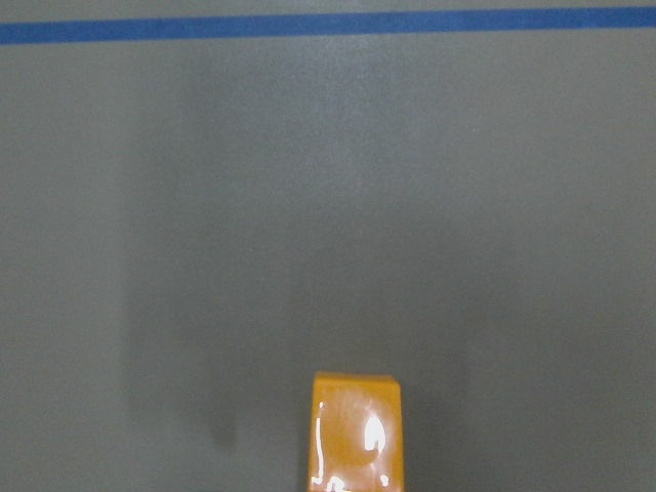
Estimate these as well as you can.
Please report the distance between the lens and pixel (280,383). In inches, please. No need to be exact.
7 in
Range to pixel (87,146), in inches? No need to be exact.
8 in
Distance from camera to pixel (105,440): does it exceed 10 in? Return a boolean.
false
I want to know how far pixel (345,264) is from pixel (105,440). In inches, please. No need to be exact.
5 in
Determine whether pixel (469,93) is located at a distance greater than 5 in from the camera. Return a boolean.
true
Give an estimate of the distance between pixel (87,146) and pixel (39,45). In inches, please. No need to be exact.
2 in
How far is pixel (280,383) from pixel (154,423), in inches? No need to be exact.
2 in
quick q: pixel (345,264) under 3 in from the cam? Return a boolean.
false
